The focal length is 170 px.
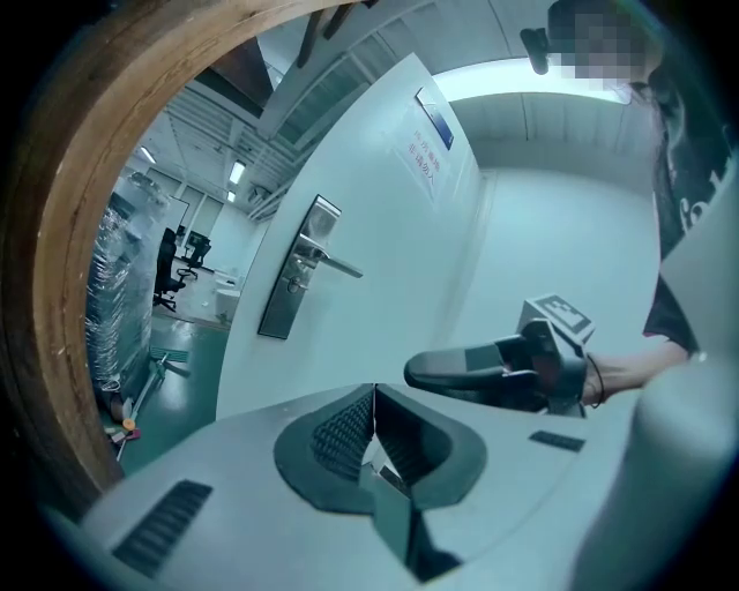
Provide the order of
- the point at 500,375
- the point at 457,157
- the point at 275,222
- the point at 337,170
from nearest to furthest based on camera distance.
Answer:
1. the point at 500,375
2. the point at 275,222
3. the point at 337,170
4. the point at 457,157

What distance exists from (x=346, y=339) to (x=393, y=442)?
17.26 inches

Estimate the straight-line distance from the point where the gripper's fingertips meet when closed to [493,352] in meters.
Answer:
0.09

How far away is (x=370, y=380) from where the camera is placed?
0.63 m

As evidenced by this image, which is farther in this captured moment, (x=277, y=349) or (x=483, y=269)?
(x=483, y=269)

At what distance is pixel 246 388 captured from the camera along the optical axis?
34.4 cm

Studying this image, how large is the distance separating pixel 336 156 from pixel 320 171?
0.06m

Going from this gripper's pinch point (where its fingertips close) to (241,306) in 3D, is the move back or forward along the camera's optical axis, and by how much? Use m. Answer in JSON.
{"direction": "forward", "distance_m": 0.199}

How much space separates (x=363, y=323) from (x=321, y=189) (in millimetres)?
386

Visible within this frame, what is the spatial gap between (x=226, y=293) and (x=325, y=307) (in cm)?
339.4

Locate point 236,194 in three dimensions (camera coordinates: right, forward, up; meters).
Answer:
(-3.497, 3.442, 2.636)

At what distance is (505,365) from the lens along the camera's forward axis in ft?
0.37

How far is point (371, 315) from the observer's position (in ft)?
1.81

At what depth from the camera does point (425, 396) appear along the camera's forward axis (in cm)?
8.4

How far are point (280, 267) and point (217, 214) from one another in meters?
5.37

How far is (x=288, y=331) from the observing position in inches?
15.20

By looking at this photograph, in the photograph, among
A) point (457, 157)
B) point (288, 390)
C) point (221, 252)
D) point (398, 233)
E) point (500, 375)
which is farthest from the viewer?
point (221, 252)

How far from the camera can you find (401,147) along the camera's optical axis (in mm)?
451

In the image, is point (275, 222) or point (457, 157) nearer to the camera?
point (275, 222)

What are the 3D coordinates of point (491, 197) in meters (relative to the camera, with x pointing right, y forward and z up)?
(0.753, 0.887, 0.623)

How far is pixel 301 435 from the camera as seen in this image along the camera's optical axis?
52 mm

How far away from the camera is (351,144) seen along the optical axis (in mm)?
356

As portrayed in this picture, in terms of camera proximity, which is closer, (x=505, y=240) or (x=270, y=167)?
(x=505, y=240)

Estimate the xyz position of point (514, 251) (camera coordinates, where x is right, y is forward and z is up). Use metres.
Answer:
(0.764, 0.767, 0.244)

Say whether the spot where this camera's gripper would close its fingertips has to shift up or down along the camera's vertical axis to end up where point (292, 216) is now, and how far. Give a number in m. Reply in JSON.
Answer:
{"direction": "up", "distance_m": 0.222}

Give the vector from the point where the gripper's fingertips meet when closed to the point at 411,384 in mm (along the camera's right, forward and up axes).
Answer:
(26, 28, -23)

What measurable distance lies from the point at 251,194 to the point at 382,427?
518.3cm
